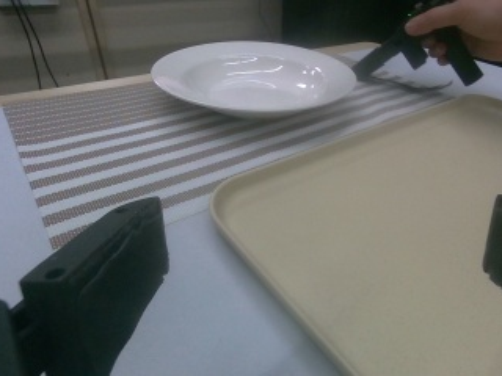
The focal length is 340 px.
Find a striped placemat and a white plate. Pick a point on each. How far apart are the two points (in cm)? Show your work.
Striped placemat: at (118, 144), depth ≈ 28.9 cm
White plate: at (261, 80), depth ≈ 41.9 cm
Gap in the image plane ≈ 14.6 cm
Depth gap = 41.9 − 28.9 = 13.0 cm
Straight-line distance = √(gap in the image plane² + depth gap²) = √(14.6² + 13.0²) = 19.5 cm
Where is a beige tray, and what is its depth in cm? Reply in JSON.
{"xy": [353, 221], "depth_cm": 22.9}
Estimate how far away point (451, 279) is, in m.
0.195
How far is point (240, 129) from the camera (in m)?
0.326
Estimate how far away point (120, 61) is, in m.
1.392
